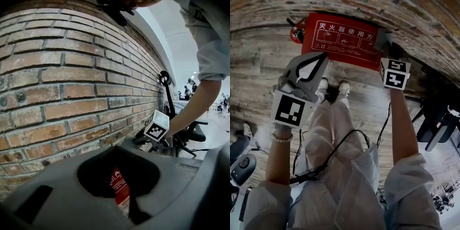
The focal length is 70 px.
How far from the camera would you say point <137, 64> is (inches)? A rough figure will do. 16 inches or so.
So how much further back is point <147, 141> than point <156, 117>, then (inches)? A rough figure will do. It's 2 inches deeper.
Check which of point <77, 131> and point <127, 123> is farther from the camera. It would be point <127, 123>.
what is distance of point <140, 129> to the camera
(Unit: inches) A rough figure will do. 21 inches.
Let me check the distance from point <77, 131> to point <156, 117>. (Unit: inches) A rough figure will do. Around 11 inches, point to point.
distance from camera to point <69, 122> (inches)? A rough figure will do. Depth: 8 inches.
